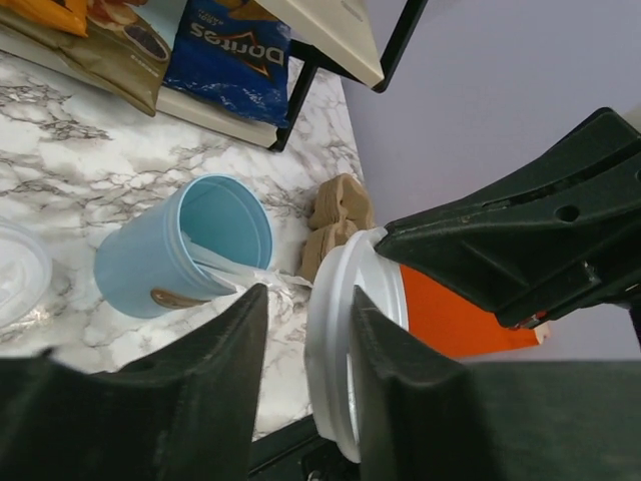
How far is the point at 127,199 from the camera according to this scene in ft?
1.458

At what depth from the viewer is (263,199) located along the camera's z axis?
2.029 feet

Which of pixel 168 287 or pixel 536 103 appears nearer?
pixel 168 287

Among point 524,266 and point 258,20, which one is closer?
point 524,266

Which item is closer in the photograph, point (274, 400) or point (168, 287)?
point (168, 287)

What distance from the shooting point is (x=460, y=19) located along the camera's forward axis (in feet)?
2.638

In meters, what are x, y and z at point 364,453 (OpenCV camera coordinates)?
(0.010, 0.050, 0.093)

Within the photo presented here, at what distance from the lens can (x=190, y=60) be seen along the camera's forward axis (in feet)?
1.658

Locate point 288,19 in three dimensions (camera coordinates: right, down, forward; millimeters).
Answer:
(-35, -230, 397)

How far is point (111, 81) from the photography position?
41.0 centimetres

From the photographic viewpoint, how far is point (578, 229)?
17.7cm

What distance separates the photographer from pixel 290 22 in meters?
0.400

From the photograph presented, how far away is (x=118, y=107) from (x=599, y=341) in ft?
2.561

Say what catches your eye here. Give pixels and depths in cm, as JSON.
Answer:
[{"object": "blue cup", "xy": [180, 251], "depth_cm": 30.5}, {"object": "lid", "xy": [336, 341], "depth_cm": 13.2}]

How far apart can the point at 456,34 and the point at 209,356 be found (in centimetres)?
91.0

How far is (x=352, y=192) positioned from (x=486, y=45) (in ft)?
1.365

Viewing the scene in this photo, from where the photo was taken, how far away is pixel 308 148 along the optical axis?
753 mm

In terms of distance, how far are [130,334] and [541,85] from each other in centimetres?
77.2
